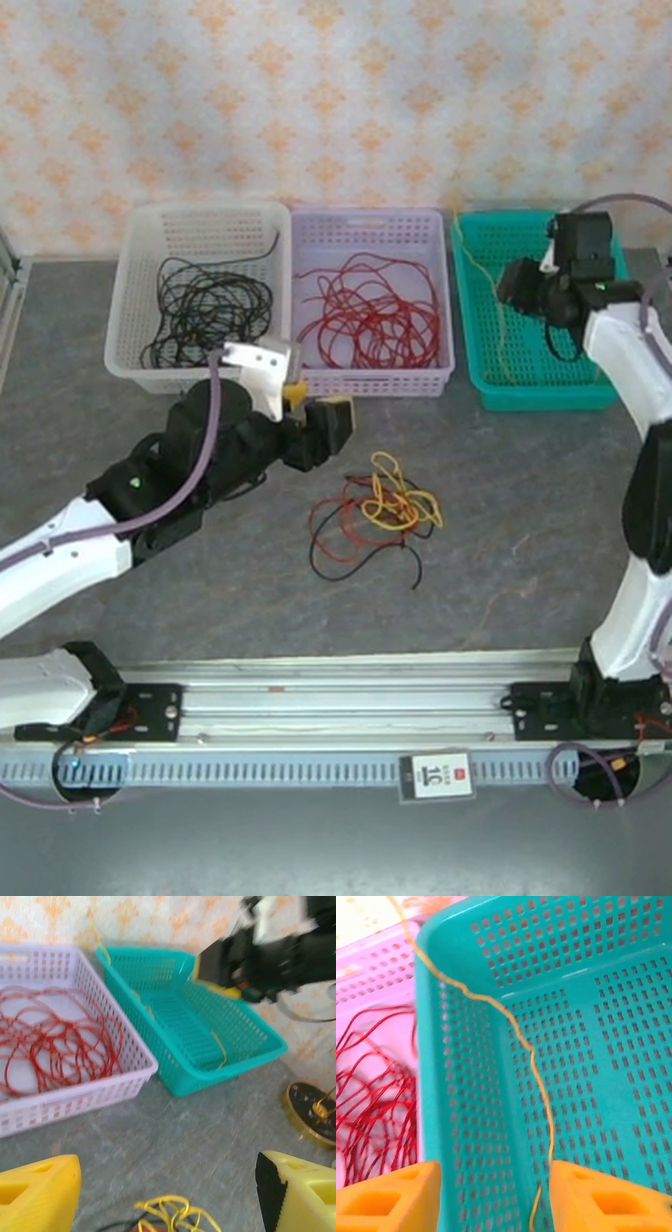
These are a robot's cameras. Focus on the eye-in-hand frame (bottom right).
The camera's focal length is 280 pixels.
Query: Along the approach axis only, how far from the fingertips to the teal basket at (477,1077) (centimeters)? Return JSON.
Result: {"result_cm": 14.9}
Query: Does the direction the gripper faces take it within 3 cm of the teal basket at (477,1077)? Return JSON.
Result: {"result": false}
